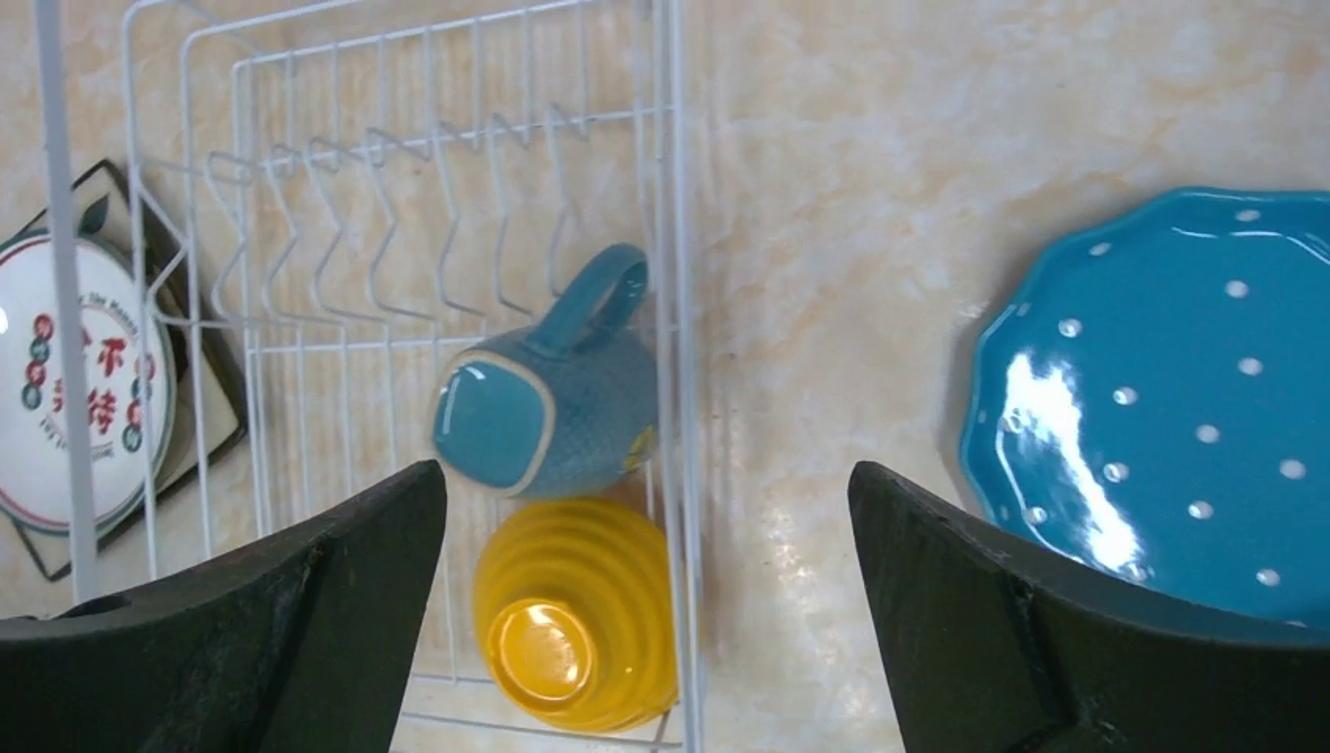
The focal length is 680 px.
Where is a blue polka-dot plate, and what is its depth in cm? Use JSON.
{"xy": [1147, 435], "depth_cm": 29.5}
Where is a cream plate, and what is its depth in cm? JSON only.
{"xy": [126, 419], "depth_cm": 44.3}
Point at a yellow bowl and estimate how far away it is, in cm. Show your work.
Pixel: (570, 603)
Edges: (473, 624), (670, 609)
Apparent span = √((670 - 473)² + (624 - 609)²) = 198 px
True span ≈ 9.4 cm
Distance from the camera = focal length · true span / apparent span = 680 · 9.4 / 198 = 32.3 cm
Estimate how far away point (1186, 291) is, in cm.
28.8
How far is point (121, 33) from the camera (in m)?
0.45
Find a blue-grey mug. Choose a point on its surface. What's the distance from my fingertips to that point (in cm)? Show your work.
Where the fingertips would meet: at (647, 475), depth ≈ 14.9 cm
Blue-grey mug: at (546, 399), depth ≈ 23.9 cm
Ahead = object depth - fingertip depth = 23.9 - 14.9 = 9.0 cm
Right of the fingertips ≈ -3.8 cm
Down from the fingertips ≈ -1.4 cm
Distance = √(ahead² + right² + down²) = √(9.0² + (-3.8)² + (-1.4)²) = 9.9 cm
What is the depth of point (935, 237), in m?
0.32
